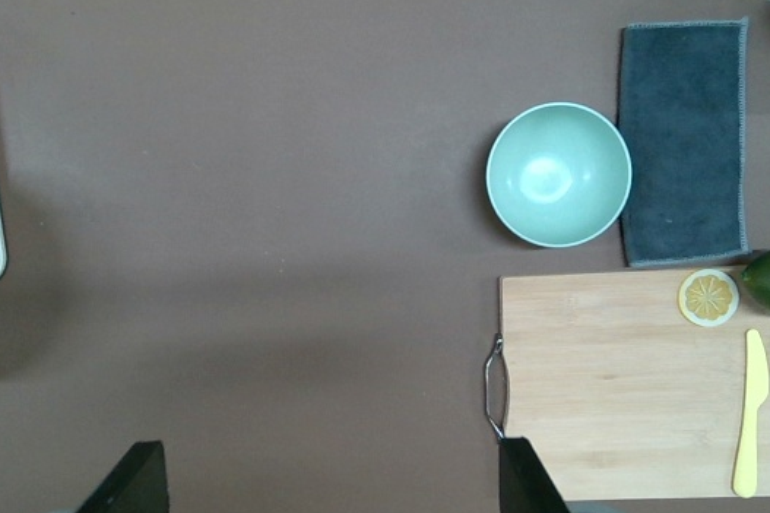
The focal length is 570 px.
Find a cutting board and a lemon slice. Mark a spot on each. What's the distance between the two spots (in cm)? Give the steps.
Cutting board: pixel (626, 393), depth ≈ 57.5 cm
Lemon slice: pixel (707, 297), depth ≈ 56.3 cm
Gap in the image plane ≈ 12.6 cm
Depth gap = 57.5 − 56.3 = 1.2 cm
Distance = √(gap in the image plane² + depth gap²) = √(12.6² + 1.2²) = 12.7 cm
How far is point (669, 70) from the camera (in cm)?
55.8
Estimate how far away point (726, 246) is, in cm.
57.0
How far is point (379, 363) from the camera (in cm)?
59.3
